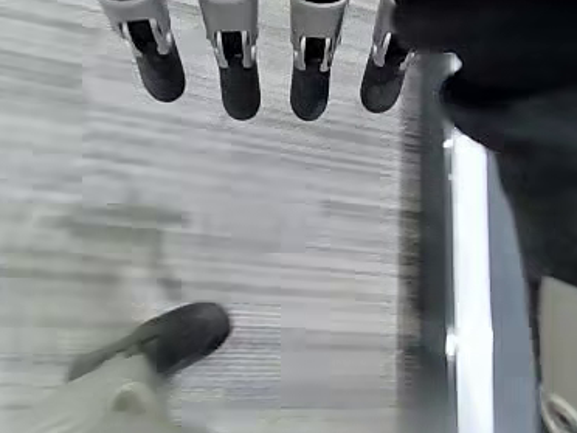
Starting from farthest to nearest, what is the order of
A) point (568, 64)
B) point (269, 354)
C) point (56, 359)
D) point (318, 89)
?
1. point (269, 354)
2. point (56, 359)
3. point (318, 89)
4. point (568, 64)

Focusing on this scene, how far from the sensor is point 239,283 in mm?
589

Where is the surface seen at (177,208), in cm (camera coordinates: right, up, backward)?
(-13.2, 0.9, -57.6)

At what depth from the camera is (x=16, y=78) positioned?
0.54m

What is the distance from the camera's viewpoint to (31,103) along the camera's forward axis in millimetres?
544

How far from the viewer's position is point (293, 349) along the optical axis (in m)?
0.60

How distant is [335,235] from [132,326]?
0.876ft

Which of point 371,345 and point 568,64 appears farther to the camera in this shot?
point 371,345

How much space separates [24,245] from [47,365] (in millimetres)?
131

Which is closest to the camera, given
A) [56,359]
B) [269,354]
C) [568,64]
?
[568,64]

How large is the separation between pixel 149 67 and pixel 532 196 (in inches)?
5.07

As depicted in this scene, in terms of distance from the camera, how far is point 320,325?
0.61 metres

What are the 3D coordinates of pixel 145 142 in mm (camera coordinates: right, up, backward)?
(-169, 88, -572)

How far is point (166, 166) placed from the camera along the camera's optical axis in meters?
0.58

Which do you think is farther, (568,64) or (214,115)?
(214,115)

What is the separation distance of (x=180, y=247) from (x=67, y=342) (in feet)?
0.51

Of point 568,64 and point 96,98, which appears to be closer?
point 568,64

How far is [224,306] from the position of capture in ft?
1.91

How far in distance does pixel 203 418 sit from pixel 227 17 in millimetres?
522

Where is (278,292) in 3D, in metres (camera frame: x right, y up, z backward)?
(-0.012, -0.094, -0.599)

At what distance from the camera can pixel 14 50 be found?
21.41 inches

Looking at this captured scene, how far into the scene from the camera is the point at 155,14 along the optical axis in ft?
0.43

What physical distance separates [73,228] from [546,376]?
1.787 feet
